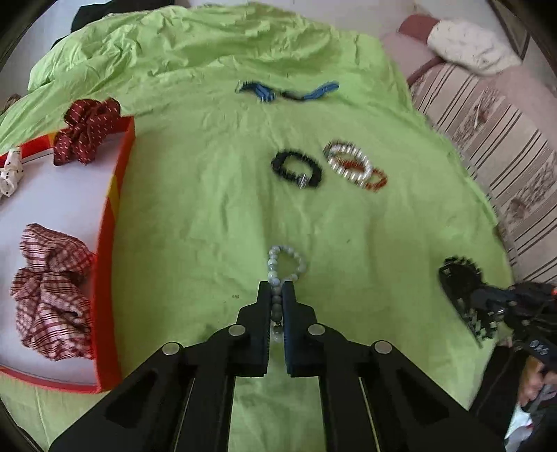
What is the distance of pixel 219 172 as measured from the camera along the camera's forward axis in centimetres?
18.6

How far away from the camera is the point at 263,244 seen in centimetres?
15.7

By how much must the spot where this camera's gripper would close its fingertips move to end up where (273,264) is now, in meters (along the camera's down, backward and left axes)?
(-0.013, -0.013, 0.003)

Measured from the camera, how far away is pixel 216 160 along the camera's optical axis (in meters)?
0.196

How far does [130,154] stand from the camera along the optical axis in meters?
0.176

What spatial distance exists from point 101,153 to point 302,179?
224mm

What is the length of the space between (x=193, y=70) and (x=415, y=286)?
496mm

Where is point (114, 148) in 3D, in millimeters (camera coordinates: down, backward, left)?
(-91, -169, 177)

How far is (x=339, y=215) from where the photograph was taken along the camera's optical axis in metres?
0.202

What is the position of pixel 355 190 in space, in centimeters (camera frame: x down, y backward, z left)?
(-4.9, -23.3, -9.0)

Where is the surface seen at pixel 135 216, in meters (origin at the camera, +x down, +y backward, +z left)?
(-0.012, -0.142, 0.112)

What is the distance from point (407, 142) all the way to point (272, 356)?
46.9 centimetres

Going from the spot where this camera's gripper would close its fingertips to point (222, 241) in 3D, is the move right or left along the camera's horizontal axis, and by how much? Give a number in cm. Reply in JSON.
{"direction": "left", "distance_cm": 3.9}

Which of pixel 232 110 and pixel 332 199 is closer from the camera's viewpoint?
pixel 332 199

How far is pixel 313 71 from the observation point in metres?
0.404

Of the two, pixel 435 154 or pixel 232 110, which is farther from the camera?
pixel 435 154

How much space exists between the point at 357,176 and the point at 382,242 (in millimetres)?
92

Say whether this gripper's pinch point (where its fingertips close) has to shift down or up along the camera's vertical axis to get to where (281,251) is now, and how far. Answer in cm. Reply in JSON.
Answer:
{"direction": "up", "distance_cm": 2.0}

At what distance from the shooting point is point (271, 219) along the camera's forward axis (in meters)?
0.174

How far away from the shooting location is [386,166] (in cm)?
28.9

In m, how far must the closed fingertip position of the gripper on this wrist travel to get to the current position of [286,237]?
0.050

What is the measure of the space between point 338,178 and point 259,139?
10.4 centimetres

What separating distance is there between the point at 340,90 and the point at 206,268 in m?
0.479

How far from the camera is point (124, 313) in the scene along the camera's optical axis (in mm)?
102

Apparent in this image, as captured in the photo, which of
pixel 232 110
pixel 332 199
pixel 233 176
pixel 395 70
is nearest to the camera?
pixel 233 176

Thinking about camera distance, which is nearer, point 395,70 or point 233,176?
point 233,176

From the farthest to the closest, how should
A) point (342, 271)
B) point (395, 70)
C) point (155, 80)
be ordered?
point (395, 70) > point (155, 80) > point (342, 271)
